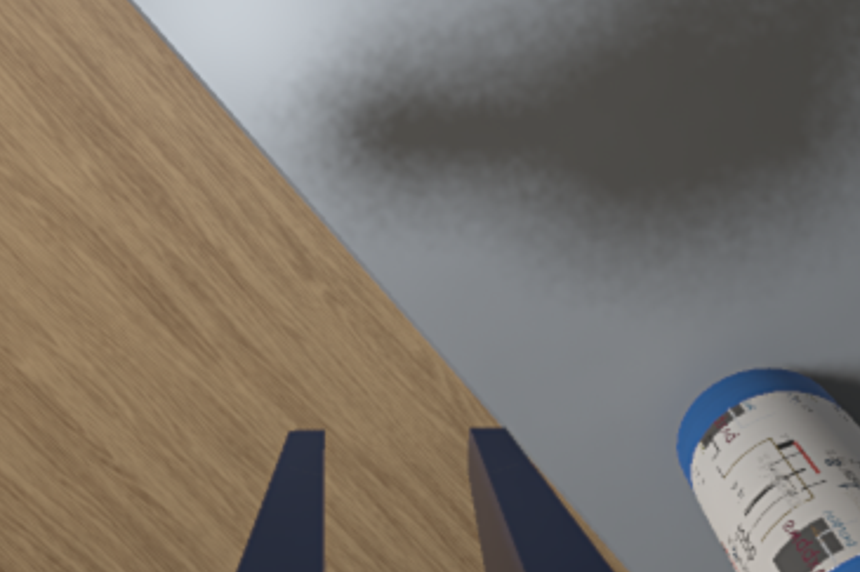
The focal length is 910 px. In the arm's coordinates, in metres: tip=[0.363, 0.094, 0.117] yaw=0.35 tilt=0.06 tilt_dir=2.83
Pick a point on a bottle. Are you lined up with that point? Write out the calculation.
Bottle: at (858, 568)
Where the gripper would land: (382, 168)
Offset right in the picture ≈ 0.112 m
Offset up in the picture ≈ -0.072 m
Picture right, in the arm's axes = (cos(yaw), sin(yaw)) = (cos(0.35), sin(0.35)) = (0.939, 0.343)
Picture up, in the arm's axes = (-sin(yaw), cos(yaw)) = (-0.343, 0.939)
Move = offset right × picture right + offset up × picture up = 0.112 × (0.939, 0.343) + (-0.072) × (-0.343, 0.939) = (0.130, -0.029) m
Target = tip + move = (0.363, 0.094) + (0.130, -0.029) = (0.493, 0.065) m
Length of the move = √(0.130² + (-0.029)²) = 0.133 m
Lined up (within 0.02 m)? 0.133 ≥ 0.02, so no
